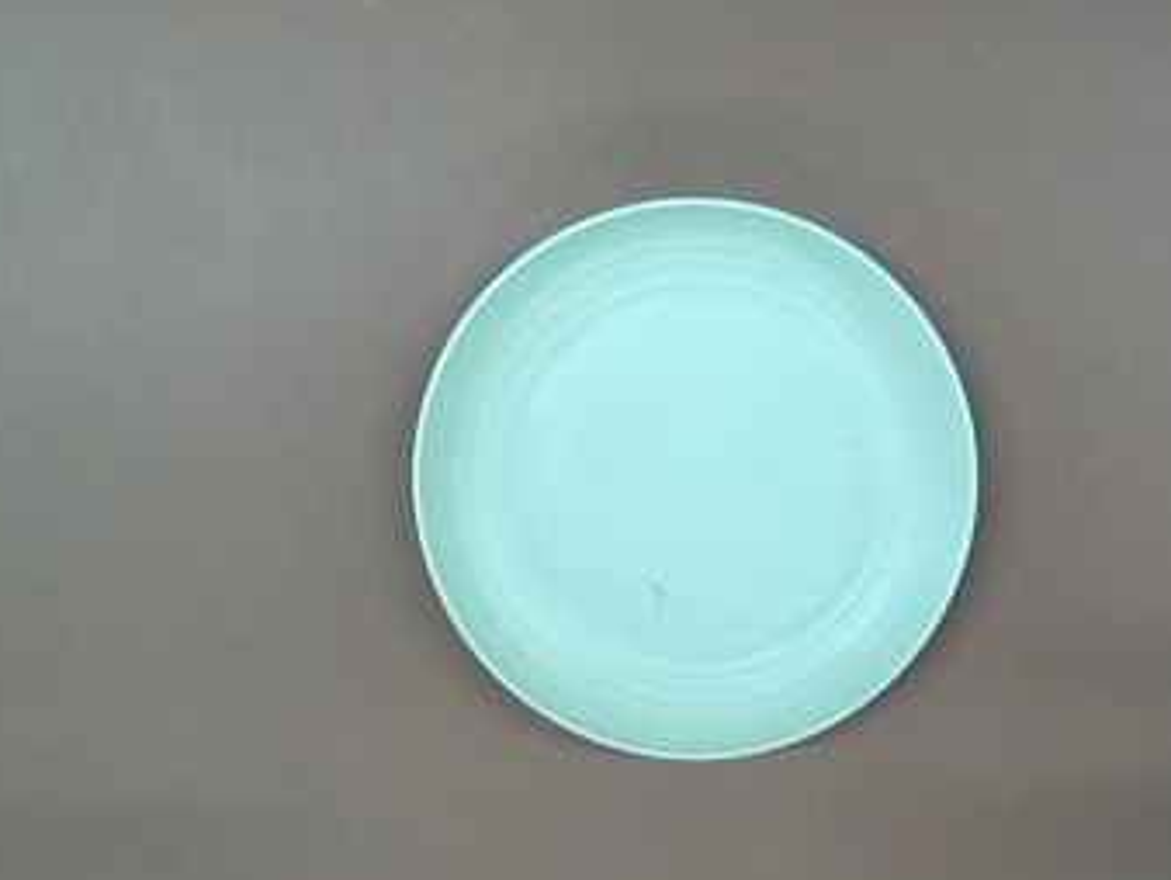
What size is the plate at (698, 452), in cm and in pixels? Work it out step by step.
True size ~ 22.4 cm
Opposite edges: (414, 478), (975, 478)
Size in the image = 975 - 414 = 561 px
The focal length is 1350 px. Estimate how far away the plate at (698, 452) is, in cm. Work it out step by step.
Distance from the camera = focal length * true size / size in the image = 1350 * 22.4 / 561 = 53.9 cm
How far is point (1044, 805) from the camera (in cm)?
56.9
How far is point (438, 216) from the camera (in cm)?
54.5
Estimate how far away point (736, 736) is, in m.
0.551
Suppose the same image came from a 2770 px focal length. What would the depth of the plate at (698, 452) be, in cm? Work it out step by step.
Distance from the camera = focal length * true size / size in the image = 2770 * 22.4 / 561 = 110.6 cm
